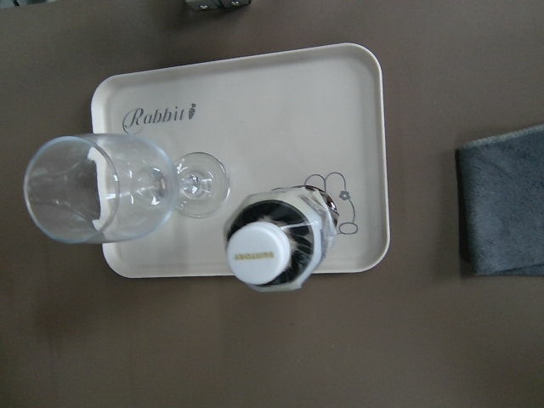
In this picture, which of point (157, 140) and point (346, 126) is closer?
point (346, 126)

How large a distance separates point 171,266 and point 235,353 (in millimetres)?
116

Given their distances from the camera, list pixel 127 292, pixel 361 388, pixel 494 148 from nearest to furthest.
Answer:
1. pixel 494 148
2. pixel 361 388
3. pixel 127 292

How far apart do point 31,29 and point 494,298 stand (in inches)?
22.59

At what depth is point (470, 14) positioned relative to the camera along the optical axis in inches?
14.19

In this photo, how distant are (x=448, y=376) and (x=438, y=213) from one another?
0.159 m

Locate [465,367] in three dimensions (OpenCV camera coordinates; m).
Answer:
(0.185, 0.159, 0.378)

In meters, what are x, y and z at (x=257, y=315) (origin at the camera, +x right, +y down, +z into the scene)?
(-0.017, 0.120, 0.417)

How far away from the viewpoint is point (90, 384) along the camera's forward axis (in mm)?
461

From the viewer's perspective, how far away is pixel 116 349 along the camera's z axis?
45.2cm

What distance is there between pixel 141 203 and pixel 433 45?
0.301 meters

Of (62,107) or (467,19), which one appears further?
(62,107)

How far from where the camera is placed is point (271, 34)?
1.302 ft

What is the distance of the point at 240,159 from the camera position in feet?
1.344

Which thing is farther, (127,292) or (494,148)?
(127,292)

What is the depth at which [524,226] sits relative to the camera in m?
0.353

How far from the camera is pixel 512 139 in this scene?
35.4 centimetres

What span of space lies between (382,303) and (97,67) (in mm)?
398

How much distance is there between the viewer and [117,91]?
16.84 inches

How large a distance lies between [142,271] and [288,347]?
179 millimetres

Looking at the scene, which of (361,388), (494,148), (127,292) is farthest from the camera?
(127,292)

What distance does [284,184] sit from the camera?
402 millimetres

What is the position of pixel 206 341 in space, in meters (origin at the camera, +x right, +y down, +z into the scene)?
(-0.073, 0.151, 0.430)
